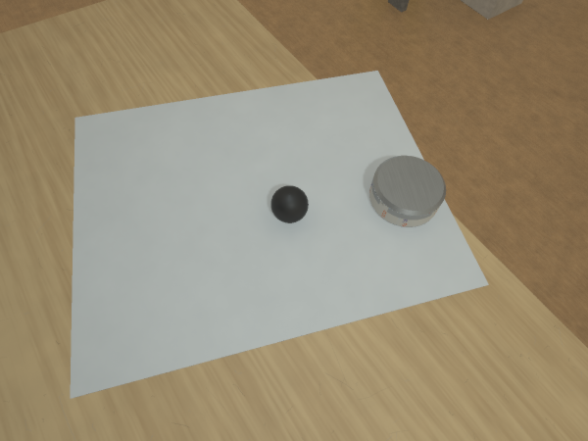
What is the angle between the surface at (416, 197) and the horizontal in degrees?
Around 0°
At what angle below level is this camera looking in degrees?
Around 60°
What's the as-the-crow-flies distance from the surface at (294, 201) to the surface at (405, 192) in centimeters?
Around 12.7 cm
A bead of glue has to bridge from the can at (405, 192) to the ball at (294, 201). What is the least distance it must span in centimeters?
Around 7.7 cm
